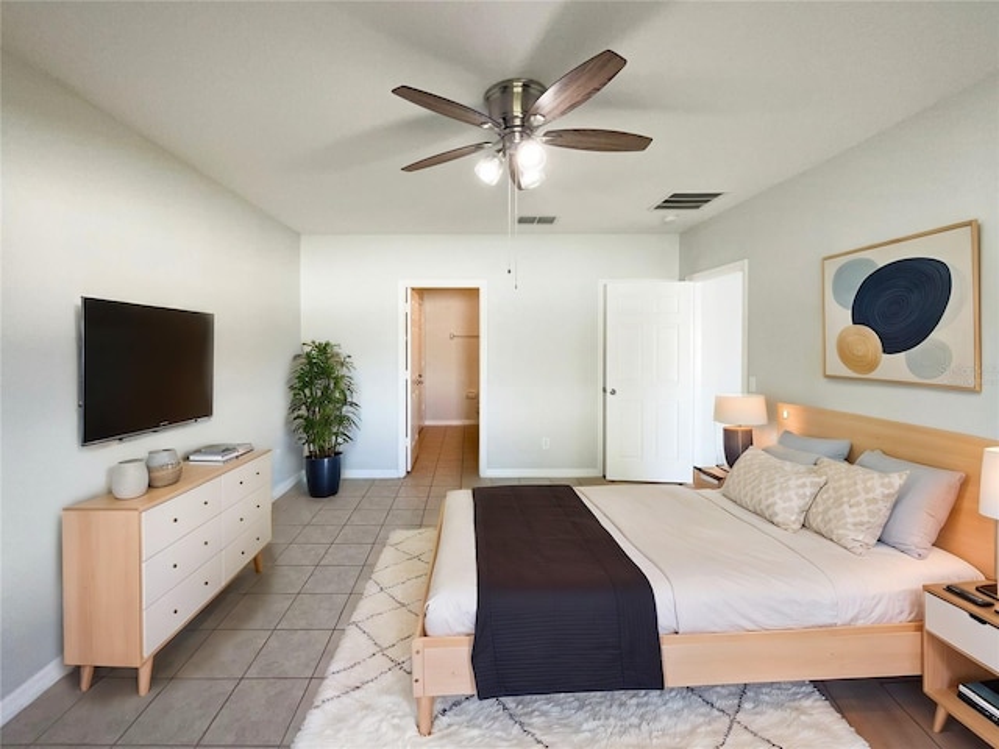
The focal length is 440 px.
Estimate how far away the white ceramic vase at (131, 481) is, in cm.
196.6
